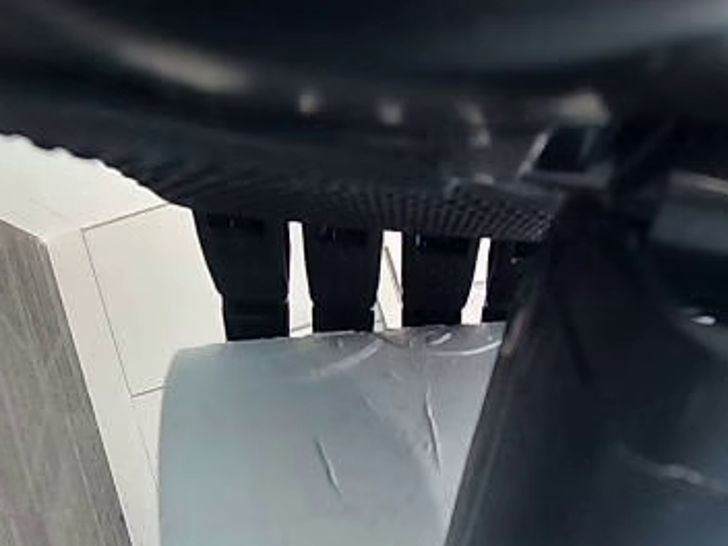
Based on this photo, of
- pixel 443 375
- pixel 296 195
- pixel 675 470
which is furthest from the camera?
pixel 443 375

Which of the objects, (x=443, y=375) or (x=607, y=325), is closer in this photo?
(x=607, y=325)

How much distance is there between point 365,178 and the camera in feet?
0.21

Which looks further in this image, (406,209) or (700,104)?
(406,209)

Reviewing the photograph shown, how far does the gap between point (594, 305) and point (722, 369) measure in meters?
0.01

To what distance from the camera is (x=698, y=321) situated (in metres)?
0.04

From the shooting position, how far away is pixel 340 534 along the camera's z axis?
10.9cm

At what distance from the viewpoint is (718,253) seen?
5.3 cm

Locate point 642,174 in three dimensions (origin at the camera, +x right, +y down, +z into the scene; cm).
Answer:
(2.4, -0.9, 5.3)

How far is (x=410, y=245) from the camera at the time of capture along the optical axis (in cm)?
13.0

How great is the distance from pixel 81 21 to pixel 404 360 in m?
0.08

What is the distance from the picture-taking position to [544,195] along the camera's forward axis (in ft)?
0.20

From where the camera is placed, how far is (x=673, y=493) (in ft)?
0.15

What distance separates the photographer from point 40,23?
53 millimetres

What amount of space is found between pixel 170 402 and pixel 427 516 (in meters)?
0.05

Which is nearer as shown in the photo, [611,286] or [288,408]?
[611,286]

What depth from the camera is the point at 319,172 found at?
2.55 inches

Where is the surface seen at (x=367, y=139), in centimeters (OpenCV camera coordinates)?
(0.0, -1.1, 5.6)

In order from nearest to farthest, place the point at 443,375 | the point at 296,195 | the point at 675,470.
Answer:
the point at 675,470 → the point at 296,195 → the point at 443,375

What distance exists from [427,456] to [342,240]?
0.159ft

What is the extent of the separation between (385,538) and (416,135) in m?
0.08

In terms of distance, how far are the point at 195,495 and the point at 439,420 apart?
4.7cm

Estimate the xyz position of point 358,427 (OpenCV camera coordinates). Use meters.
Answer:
(-0.001, 0.029, 0.116)
